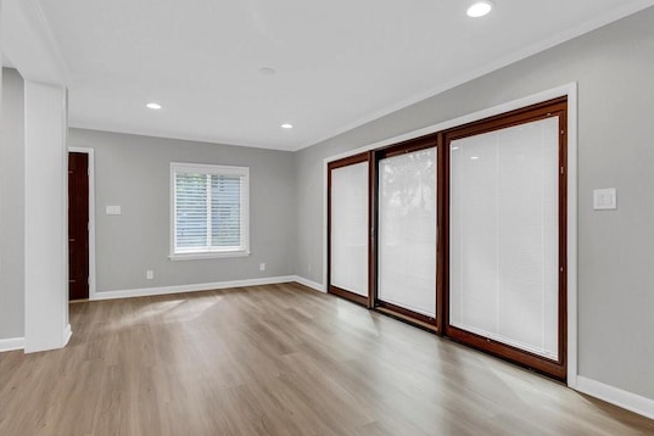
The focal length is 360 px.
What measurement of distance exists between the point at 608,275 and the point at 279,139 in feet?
16.2

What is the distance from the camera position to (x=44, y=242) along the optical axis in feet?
11.1

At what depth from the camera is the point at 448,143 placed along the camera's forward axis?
3581 millimetres

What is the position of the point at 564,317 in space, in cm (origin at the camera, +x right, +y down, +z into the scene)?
(173, 72, 256)

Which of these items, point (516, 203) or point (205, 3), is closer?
point (205, 3)

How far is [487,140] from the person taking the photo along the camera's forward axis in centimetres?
317

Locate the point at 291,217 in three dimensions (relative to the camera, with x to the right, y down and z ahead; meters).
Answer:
(-0.65, -0.01, 6.94)

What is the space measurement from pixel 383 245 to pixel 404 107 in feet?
5.64

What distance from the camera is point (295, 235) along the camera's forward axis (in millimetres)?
6931

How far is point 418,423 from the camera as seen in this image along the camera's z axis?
6.99ft

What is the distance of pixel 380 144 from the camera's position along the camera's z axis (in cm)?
450

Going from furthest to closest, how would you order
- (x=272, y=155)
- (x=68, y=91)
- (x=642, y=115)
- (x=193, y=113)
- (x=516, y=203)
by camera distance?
1. (x=272, y=155)
2. (x=193, y=113)
3. (x=68, y=91)
4. (x=516, y=203)
5. (x=642, y=115)

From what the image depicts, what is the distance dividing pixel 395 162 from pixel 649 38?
2.63 meters

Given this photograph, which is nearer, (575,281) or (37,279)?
(575,281)

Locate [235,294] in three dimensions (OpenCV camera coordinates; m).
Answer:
(-1.42, 1.20, 5.84)

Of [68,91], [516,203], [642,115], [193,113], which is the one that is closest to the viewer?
[642,115]

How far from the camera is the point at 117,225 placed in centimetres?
562

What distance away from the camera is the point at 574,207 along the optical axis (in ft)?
8.06

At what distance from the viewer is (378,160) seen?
4740mm

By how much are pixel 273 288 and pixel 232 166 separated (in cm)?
222

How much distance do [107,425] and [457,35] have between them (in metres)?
3.40

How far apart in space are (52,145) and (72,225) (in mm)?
2392

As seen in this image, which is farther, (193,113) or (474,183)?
(193,113)
